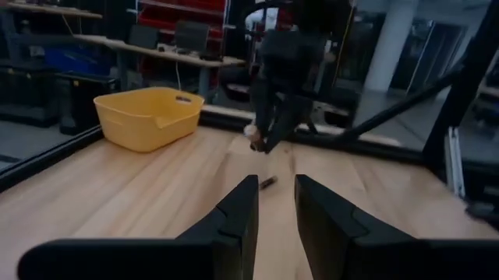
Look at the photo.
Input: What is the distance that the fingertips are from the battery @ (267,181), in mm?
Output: Around 338 millimetres to the battery @ (267,181).
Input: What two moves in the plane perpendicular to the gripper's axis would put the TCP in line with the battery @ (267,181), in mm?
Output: Go 18 millimetres to the right and 161 millimetres down.
